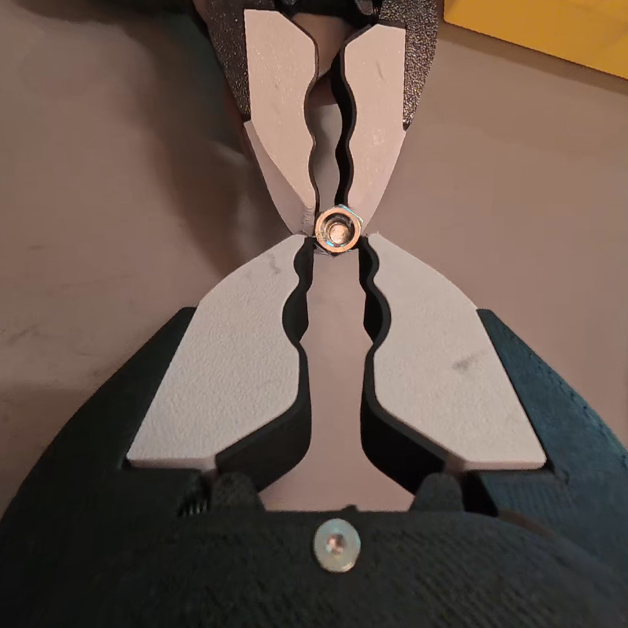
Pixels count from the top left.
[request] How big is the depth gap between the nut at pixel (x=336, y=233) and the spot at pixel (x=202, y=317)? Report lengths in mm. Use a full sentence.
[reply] The additional distance from the camera to the nut at pixel (x=336, y=233), beyond the spot at pixel (x=202, y=317), is 48 mm.
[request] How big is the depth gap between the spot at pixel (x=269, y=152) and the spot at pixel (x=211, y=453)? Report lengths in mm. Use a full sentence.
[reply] The additional distance from the camera to the spot at pixel (x=269, y=152), beyond the spot at pixel (x=211, y=453), is 80 mm.
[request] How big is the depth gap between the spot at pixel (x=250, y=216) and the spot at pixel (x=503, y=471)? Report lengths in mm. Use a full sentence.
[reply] The additional distance from the camera to the spot at pixel (x=250, y=216), beyond the spot at pixel (x=503, y=471), is 182 mm.
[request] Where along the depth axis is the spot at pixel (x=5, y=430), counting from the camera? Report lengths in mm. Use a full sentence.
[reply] The distance between the lens and the spot at pixel (x=5, y=430) is 217 mm.
